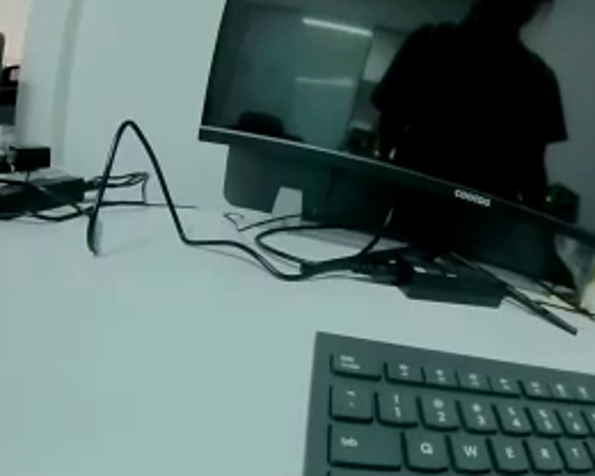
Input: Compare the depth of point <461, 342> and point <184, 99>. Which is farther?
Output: point <184, 99>
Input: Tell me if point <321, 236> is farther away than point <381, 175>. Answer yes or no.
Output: yes
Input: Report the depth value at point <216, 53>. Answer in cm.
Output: roughly 37 cm
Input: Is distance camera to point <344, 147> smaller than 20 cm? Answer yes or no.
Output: no
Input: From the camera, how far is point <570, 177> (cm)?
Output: roughly 34 cm
